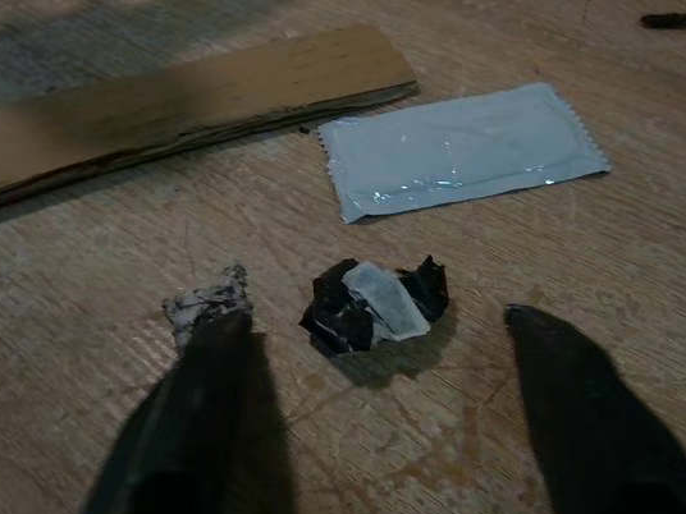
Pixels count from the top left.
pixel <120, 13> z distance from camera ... 19 cm
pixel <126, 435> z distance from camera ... 7 cm
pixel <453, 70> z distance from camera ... 17 cm
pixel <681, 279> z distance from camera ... 12 cm
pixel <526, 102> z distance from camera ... 15 cm
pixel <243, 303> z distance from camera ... 11 cm
